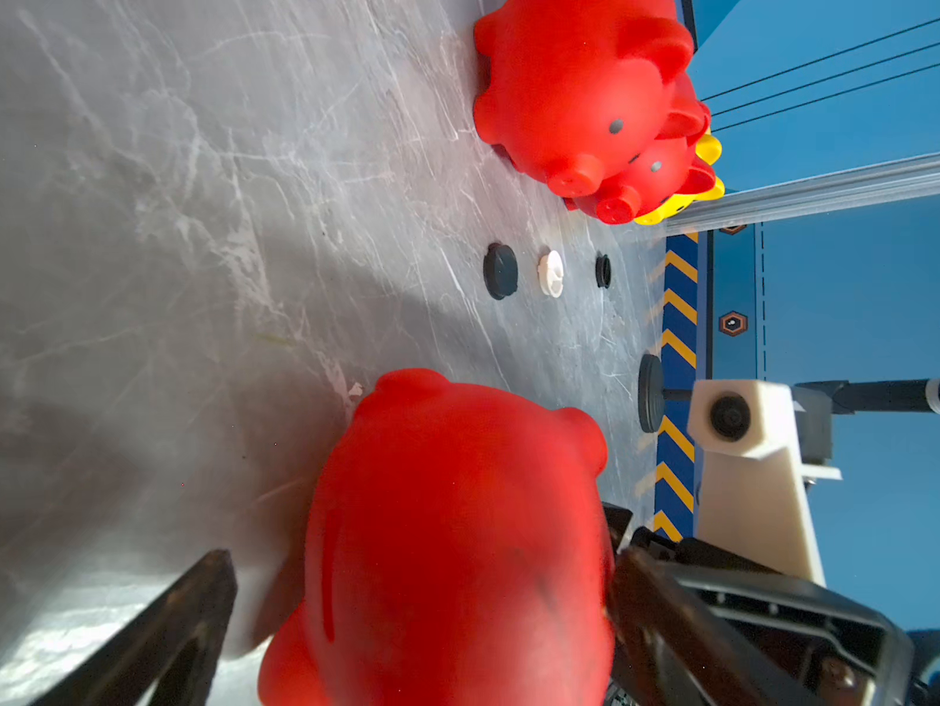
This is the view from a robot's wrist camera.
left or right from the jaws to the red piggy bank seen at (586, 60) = Right.
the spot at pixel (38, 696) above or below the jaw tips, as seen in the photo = Below.
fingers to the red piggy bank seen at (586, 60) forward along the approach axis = 170mm.
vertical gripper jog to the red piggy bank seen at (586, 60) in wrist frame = 118mm up.
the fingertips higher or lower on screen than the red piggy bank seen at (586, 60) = Lower.
